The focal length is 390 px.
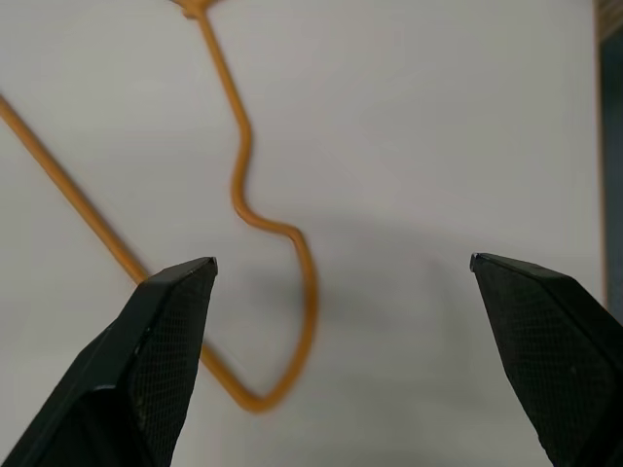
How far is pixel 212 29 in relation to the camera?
0.15m

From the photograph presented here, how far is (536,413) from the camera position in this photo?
0.07 meters

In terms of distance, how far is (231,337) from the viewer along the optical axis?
0.389 feet

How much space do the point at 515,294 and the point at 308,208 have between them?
7.3 cm

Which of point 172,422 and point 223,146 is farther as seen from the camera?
point 223,146

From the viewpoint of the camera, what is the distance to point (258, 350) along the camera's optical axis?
0.12 metres

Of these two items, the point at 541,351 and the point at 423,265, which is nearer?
the point at 541,351

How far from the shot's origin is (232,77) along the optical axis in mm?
148

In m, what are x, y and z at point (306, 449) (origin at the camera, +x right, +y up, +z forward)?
(0.000, -0.062, 0.108)

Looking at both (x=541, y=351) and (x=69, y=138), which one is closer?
(x=541, y=351)

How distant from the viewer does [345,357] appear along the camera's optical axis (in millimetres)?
120

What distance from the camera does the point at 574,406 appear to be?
62 millimetres

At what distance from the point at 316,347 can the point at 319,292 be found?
18 mm

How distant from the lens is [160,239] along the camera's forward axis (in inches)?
4.95

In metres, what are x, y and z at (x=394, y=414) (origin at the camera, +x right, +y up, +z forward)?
(0.026, -0.054, 0.111)

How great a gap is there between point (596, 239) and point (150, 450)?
0.16 metres

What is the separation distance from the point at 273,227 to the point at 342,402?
60 mm

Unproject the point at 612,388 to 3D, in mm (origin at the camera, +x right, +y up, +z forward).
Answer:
(45, -23, 56)

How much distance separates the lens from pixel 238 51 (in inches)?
5.99

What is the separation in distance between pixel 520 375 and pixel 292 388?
64 millimetres
